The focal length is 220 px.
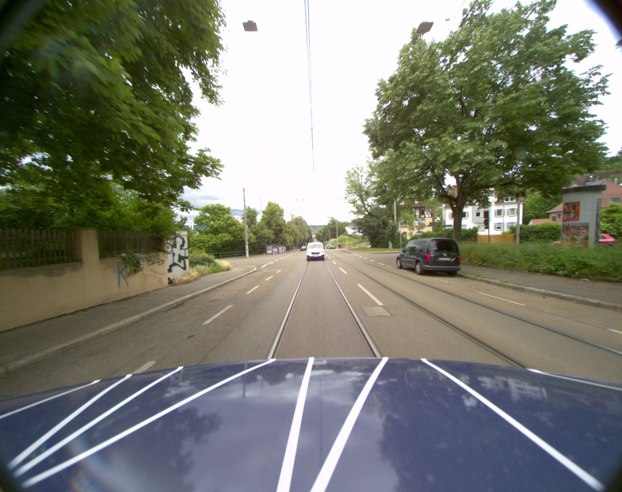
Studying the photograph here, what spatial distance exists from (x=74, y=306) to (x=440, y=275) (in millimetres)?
13996

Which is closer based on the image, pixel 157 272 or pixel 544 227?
pixel 157 272

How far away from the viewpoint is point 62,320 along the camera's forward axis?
200 inches

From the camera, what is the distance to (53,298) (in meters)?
4.92

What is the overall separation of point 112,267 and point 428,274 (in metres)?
12.2

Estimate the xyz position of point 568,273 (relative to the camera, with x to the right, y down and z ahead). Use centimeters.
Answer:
(908, 88, 773)

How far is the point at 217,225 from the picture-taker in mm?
34059

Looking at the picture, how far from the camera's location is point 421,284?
8593 millimetres

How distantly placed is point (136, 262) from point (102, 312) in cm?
175

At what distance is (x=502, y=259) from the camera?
10.6 meters

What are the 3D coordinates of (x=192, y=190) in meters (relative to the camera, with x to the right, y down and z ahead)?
(-3.34, -1.60, 6.10)

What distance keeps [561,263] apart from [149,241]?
50.4 ft

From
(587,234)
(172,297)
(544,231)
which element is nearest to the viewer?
(172,297)

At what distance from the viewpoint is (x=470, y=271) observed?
11690 millimetres

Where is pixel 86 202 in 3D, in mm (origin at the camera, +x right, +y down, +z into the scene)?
(-7051, -1423, 6813)

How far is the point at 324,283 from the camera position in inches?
380

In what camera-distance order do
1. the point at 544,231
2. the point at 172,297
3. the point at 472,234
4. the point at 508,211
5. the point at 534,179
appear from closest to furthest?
the point at 172,297 < the point at 534,179 < the point at 544,231 < the point at 472,234 < the point at 508,211

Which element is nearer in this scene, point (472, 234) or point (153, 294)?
point (153, 294)

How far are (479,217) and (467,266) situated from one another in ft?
159

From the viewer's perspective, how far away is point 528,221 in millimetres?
59742

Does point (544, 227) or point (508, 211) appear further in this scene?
point (508, 211)

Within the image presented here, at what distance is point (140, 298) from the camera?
739 cm

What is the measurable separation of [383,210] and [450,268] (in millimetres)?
30247
